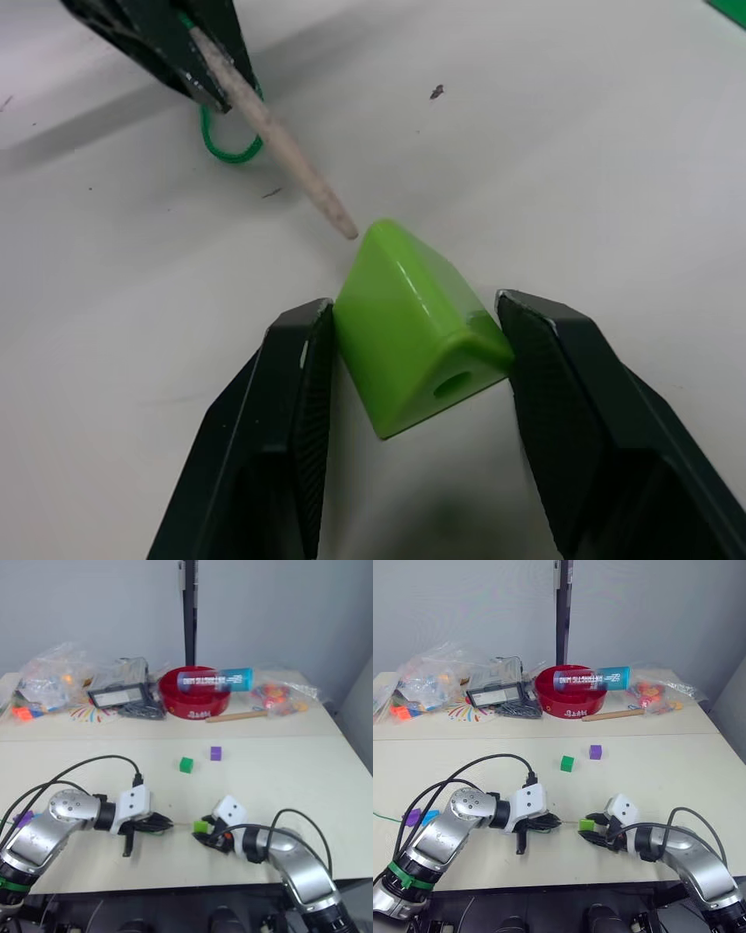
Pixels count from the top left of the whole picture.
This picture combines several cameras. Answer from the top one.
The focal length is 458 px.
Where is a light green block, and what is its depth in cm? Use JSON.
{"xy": [415, 328], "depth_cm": 7.5}
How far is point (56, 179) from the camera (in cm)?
13.2
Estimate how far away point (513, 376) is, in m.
0.088
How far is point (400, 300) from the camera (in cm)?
7.9
